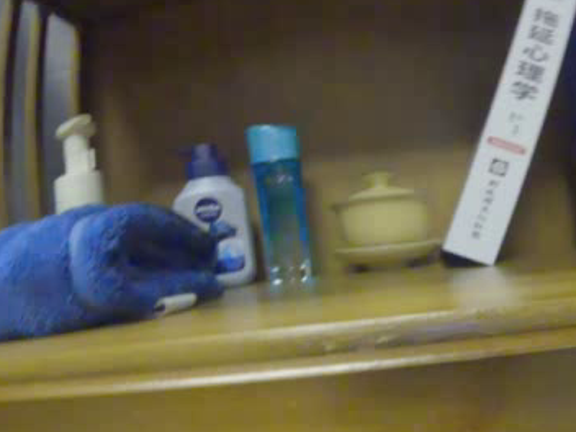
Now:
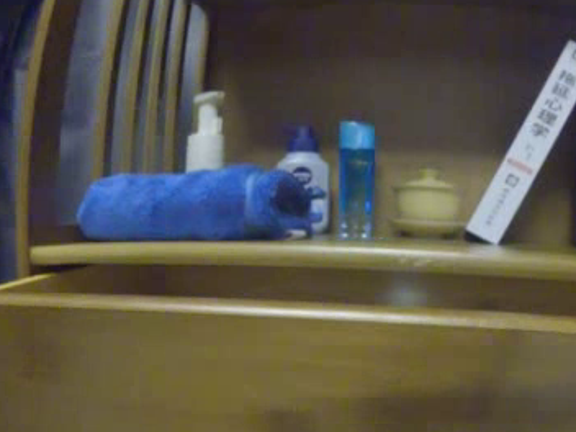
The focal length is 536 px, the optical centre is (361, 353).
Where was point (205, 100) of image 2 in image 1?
[68, 132]
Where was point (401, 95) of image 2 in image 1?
[332, 86]
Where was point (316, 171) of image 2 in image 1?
[227, 200]
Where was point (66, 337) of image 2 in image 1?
moved
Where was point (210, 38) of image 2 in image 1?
[82, 53]
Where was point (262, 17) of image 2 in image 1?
[140, 22]
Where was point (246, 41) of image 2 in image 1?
[129, 50]
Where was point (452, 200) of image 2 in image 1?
[417, 211]
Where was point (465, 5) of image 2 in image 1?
out of view
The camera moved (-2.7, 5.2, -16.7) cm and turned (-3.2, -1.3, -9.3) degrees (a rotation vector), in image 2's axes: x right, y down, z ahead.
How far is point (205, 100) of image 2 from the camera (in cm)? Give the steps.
Same point in image 1: (68, 132)
Lens distortion: too large to triangulate
Depth by eye ~ 53.5 cm
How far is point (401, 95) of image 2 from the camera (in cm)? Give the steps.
Same point in image 1: (332, 86)
Lens distortion: too large to triangulate
Depth by eye ~ 62.8 cm
